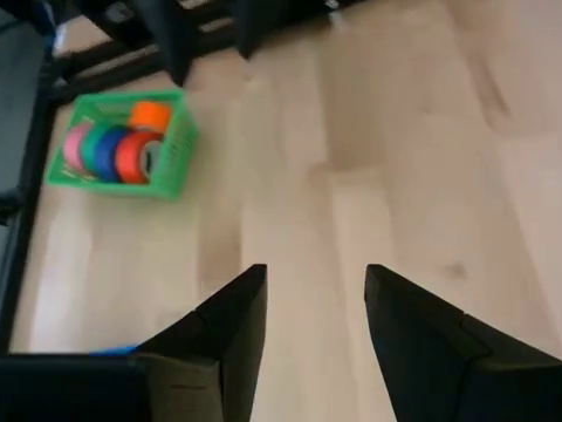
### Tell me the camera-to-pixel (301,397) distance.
296 mm

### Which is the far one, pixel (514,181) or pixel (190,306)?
Pixel (190,306)

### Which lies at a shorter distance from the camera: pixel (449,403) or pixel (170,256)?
Pixel (449,403)

